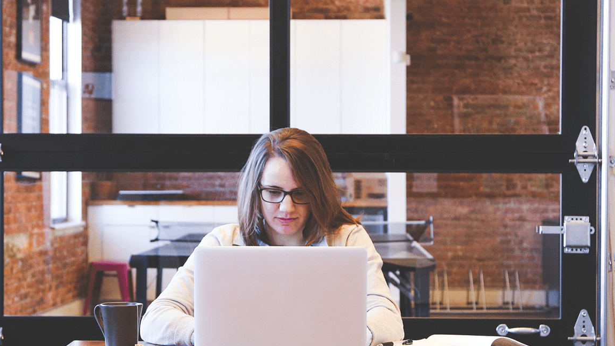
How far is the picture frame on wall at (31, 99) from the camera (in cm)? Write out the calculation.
Edges: (29, 73), (28, 133)
True size ≈ 21.5 cm
Size in pixels = √((29 - 28)² + (133 - 73)²) = 60 px
Focal length ≈ 710 px
Depth = focal length · true size / size in pixels = 710 · 21.5 / 60 = 254.4 cm
